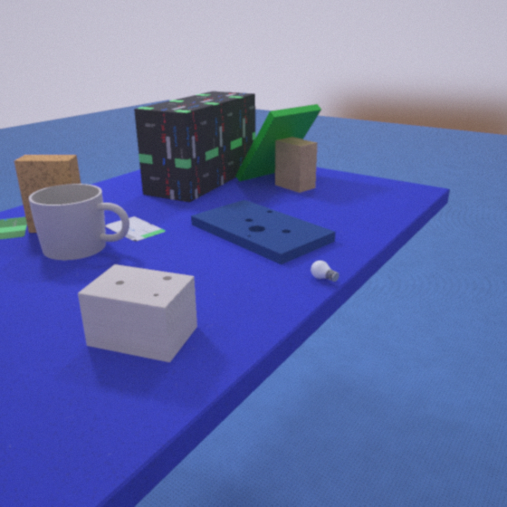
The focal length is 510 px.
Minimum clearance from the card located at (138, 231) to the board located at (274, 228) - 1.7 in
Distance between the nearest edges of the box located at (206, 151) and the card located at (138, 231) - 3.8 in
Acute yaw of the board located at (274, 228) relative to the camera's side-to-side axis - 47 deg
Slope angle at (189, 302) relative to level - 90 deg
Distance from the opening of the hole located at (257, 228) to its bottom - 0.3 in
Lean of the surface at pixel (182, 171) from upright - 0 deg
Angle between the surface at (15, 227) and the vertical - 90 deg
